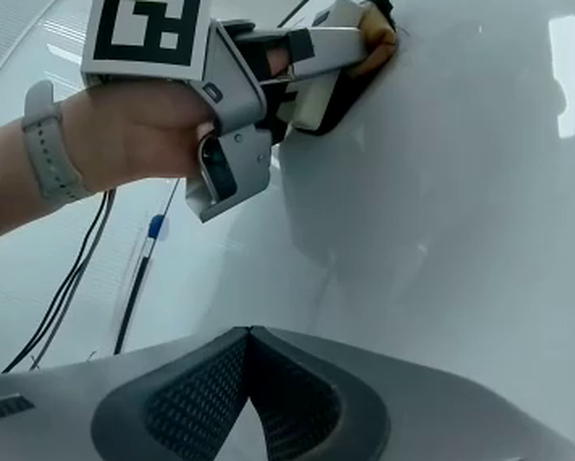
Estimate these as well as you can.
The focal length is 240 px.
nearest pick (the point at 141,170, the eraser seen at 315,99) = The point at 141,170
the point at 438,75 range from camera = 11 centimeters
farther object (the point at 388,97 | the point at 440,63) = The point at 388,97
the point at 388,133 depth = 13 centimeters
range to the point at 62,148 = 11 centimeters
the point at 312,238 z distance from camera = 16 centimeters
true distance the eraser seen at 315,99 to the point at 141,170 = 13 centimeters
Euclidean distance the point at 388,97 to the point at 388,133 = 3 centimeters
